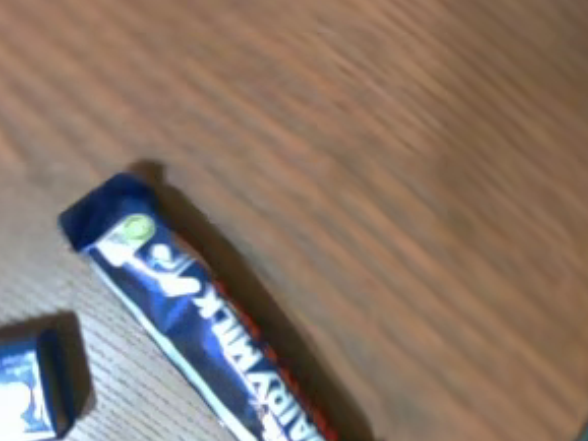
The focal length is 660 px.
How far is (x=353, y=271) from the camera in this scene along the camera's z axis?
252 mm

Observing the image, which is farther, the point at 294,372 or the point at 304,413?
the point at 294,372

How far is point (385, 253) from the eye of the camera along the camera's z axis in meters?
0.251

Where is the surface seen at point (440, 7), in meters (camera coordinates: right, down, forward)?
(0.055, -0.079, 0.249)

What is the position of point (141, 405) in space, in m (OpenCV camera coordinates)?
(-0.059, 0.072, 0.254)

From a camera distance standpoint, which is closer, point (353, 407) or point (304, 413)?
point (304, 413)

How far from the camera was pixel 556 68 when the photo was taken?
0.818 ft

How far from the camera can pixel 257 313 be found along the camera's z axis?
25.2 centimetres

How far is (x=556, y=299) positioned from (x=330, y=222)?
3.68 inches

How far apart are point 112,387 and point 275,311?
0.069m

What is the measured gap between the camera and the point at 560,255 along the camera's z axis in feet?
0.825

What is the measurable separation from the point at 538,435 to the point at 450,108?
13.4 cm

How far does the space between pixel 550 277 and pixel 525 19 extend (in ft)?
0.322

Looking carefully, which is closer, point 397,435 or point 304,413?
point 304,413

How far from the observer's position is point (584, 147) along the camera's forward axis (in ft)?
0.821

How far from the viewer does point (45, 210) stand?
0.824 feet

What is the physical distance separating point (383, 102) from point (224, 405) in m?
0.125

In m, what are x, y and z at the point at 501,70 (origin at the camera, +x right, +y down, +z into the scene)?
(0.078, -0.056, 0.249)

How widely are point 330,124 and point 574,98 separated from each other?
9.3 cm

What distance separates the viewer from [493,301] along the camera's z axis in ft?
0.827

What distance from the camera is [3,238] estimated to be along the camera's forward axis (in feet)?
0.825
